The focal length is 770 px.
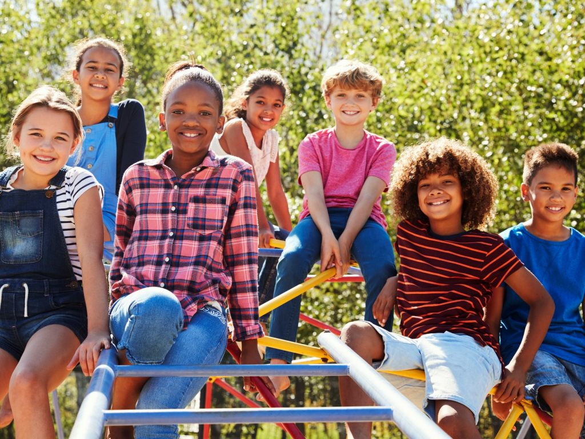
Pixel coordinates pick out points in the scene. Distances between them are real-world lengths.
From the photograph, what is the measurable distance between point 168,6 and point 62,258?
22.9ft

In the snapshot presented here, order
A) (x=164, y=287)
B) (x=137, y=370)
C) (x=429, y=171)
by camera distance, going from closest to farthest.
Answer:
(x=137, y=370) < (x=164, y=287) < (x=429, y=171)

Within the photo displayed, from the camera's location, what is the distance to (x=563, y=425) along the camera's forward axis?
2.32 m

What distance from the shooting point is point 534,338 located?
2385mm

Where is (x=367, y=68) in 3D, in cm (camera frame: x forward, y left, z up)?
(312, -30, 61)

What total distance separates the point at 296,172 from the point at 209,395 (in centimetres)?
272

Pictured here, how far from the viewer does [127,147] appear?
10.5 feet

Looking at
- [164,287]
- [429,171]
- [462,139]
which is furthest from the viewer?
[462,139]

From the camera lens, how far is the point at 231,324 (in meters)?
2.23

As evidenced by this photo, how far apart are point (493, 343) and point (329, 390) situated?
13.2 ft

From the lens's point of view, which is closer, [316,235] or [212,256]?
[212,256]

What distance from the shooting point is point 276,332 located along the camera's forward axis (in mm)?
2836

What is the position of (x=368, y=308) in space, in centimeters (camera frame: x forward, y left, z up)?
(271, -27, -31)

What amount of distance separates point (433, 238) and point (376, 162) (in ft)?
2.06

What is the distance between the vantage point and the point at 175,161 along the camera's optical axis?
2254 millimetres

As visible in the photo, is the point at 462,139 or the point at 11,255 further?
the point at 462,139

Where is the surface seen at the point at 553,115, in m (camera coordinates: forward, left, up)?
(5.43, -1.84, 0.74)

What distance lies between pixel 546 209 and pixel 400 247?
574 millimetres

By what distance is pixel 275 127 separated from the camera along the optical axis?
6.69m

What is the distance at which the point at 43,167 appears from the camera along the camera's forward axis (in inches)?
87.4

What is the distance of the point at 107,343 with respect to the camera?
1.86 meters

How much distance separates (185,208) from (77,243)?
0.32 meters

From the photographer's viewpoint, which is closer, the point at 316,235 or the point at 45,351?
the point at 45,351
